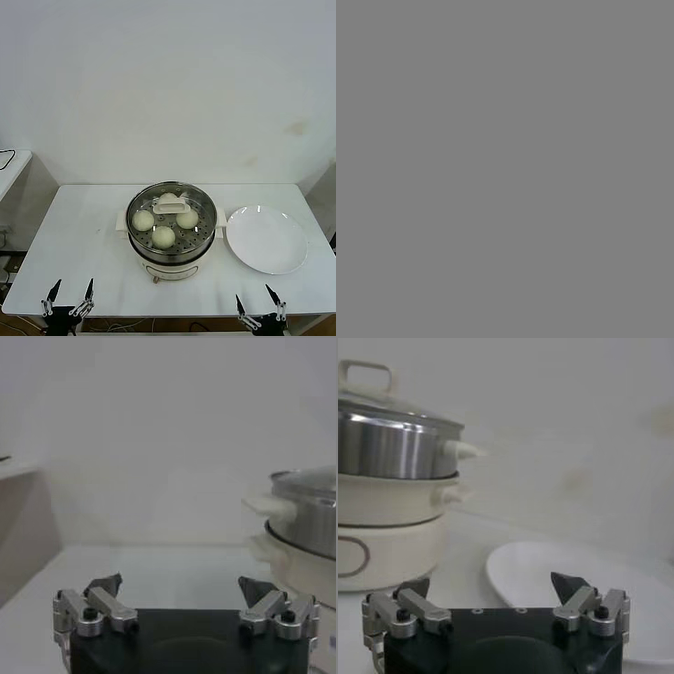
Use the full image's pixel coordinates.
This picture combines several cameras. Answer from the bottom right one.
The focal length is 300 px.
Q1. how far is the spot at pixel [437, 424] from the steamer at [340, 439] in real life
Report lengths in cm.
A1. 11.9 cm

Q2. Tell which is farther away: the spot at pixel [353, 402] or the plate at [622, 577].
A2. the plate at [622, 577]

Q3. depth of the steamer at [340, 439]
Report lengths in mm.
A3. 296 mm

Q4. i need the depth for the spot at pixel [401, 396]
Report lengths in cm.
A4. 77.0 cm

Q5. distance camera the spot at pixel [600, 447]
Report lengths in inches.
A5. 29.6 in

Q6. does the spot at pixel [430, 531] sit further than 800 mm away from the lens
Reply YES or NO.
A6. NO

